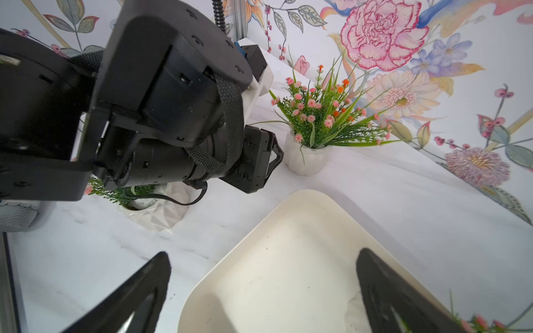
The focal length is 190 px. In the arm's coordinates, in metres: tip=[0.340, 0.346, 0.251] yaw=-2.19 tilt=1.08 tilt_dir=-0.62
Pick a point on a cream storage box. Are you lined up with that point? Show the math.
Cream storage box: pixel (288, 259)
Spot straight below the gripper: (259, 289)
Offset right in the image ≈ 0.047 m
Offset up in the image ≈ 0.037 m
Image right, in the arm's axes = (cos(yaw), sin(yaw)) = (cos(-2.19), sin(-2.19)) = (-0.580, -0.814)
Image up, in the arm's axes = (-sin(yaw), cos(yaw)) = (0.814, -0.580)
Move = offset right * image right + offset up * image up = 0.047 * (-0.580, -0.814) + 0.037 * (0.814, -0.580) = (0.003, -0.060) m
Target = tip + move = (0.340, 0.346) + (0.003, -0.060) = (0.343, 0.286) m
Length of the move = sqrt(0.003^2 + (-0.060)^2) = 0.060 m
Lined up (within 0.02 m)? 0.060 >= 0.02, so no
